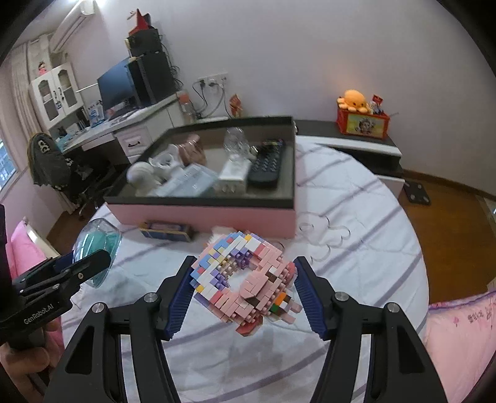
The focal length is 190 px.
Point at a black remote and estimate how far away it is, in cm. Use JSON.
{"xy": [264, 172], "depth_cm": 26.8}
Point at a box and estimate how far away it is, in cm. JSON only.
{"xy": [357, 123], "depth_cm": 91.8}
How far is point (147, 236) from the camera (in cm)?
24.7
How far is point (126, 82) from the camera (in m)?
1.047
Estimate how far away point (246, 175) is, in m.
0.270
